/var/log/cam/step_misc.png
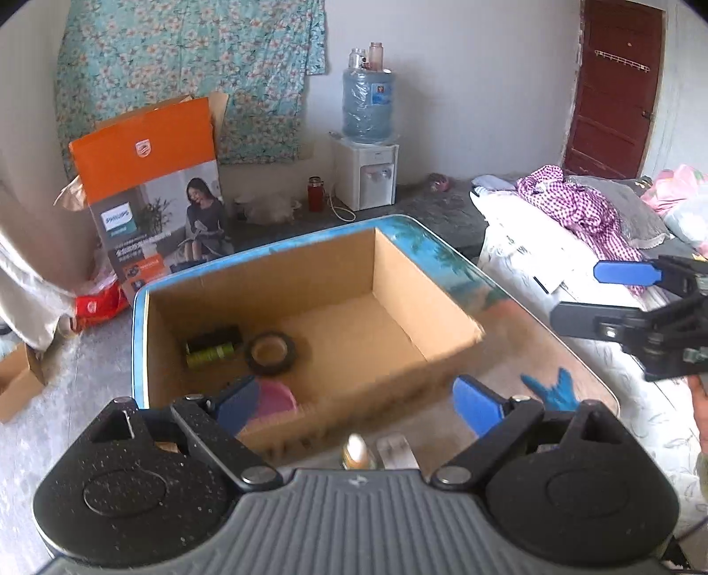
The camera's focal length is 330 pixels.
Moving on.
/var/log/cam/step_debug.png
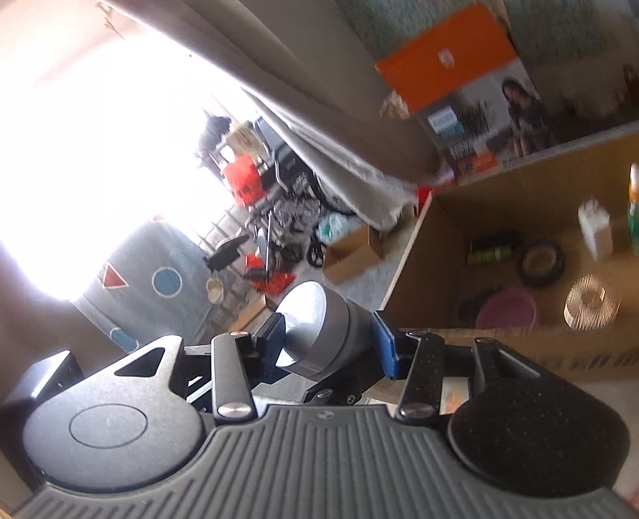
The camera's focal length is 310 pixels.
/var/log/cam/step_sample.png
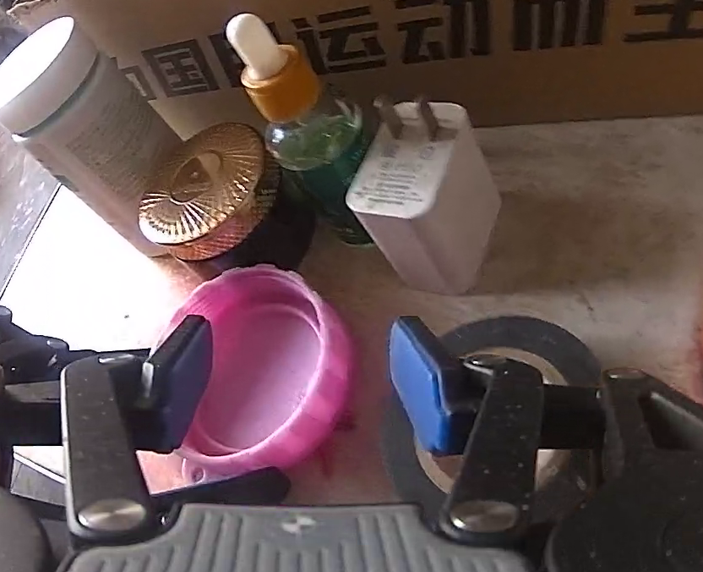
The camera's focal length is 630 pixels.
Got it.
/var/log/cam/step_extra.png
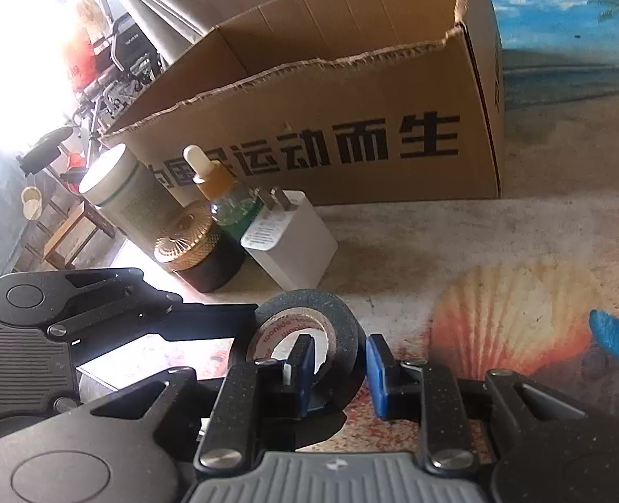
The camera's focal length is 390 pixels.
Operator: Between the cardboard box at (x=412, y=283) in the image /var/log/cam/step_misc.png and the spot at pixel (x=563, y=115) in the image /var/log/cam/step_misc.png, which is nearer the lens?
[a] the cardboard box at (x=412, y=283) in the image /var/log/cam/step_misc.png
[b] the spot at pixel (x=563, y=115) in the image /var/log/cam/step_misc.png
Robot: a
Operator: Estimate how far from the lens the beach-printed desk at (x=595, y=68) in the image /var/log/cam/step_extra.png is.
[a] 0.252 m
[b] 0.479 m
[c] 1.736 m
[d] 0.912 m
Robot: a
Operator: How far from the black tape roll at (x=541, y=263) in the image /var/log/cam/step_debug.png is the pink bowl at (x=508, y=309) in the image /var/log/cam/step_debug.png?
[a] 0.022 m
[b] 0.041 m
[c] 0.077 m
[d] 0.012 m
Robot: c
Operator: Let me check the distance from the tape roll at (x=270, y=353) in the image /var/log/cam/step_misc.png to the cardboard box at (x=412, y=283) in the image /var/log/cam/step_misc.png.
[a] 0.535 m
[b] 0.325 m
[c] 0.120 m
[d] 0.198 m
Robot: d
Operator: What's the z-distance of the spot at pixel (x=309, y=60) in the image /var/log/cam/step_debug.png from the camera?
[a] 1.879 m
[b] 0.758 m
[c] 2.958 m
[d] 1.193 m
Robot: d
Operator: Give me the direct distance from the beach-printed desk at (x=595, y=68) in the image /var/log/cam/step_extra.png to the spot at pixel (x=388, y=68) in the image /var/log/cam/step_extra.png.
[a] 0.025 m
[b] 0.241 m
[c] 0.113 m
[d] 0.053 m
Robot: b
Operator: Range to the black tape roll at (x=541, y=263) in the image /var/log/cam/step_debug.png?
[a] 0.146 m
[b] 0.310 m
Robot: b
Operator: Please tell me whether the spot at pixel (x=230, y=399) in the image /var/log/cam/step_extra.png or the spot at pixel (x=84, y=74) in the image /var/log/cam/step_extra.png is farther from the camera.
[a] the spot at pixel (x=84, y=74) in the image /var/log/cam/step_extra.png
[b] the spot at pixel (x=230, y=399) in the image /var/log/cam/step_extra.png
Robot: a
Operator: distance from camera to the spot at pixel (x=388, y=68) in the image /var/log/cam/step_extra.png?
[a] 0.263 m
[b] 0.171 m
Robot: b
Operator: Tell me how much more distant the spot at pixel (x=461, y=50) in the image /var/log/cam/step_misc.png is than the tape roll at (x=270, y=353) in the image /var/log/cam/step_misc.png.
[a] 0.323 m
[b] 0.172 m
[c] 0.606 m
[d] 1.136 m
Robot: d
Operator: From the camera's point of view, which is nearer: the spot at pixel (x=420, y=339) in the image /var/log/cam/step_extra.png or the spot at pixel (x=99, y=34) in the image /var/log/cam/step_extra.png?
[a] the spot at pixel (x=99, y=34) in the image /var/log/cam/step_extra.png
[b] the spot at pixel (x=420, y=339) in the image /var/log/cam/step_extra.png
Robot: b
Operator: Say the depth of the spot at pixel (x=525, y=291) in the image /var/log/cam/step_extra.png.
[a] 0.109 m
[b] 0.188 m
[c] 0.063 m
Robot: b
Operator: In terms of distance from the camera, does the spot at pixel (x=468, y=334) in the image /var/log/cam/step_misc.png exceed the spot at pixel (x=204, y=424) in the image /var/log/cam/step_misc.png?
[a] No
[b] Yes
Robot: b
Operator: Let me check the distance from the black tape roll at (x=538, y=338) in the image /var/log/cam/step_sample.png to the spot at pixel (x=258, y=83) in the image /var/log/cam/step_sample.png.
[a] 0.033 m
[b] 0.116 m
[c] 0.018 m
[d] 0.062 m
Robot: b
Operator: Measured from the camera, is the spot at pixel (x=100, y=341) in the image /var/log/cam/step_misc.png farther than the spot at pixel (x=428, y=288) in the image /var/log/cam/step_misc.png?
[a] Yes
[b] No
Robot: a
